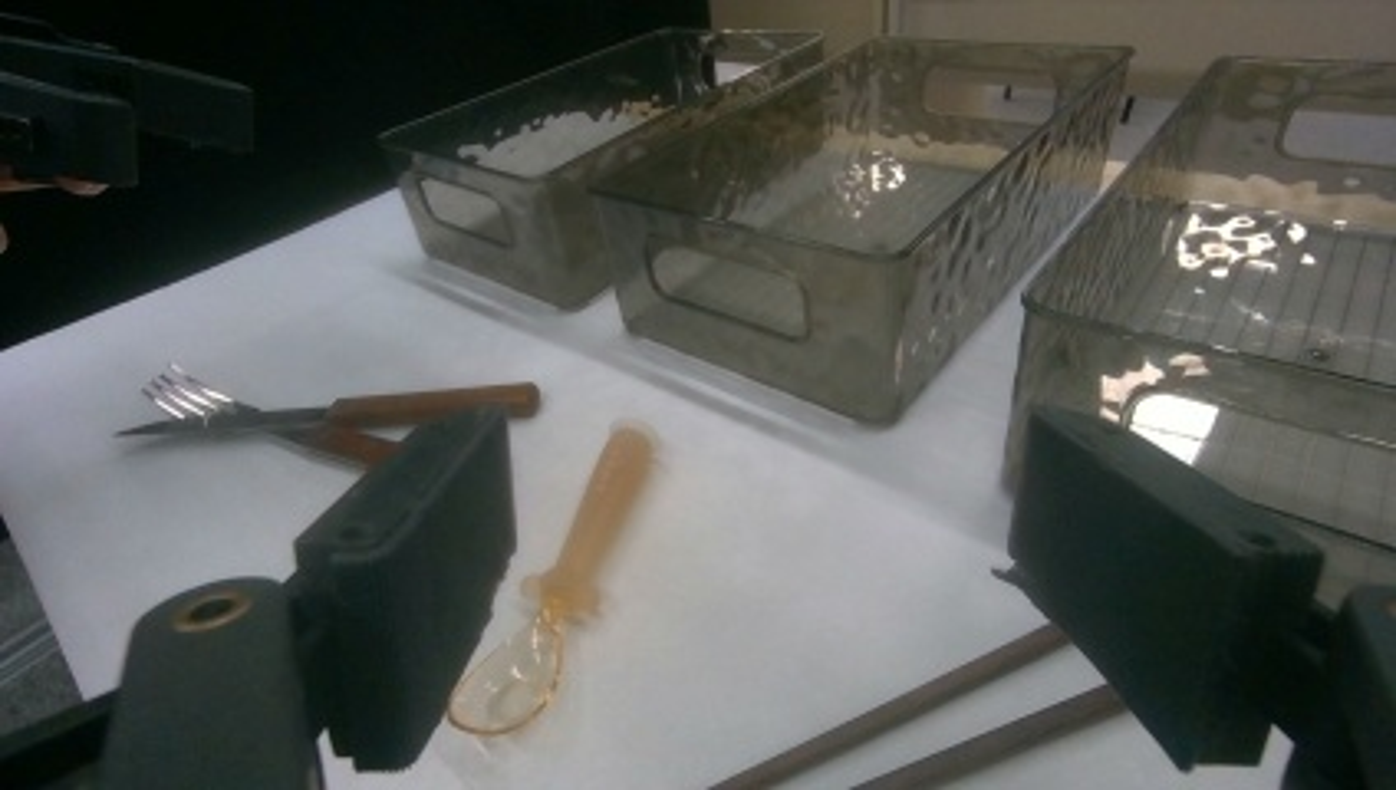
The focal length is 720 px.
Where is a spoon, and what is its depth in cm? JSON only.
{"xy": [505, 689], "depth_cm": 21.5}
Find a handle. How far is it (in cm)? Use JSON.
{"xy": [561, 587], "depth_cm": 24.2}
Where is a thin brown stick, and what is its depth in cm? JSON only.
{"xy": [1019, 650], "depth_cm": 20.3}
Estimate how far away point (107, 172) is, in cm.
20.3
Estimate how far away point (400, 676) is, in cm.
6.6
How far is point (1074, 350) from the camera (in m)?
0.198
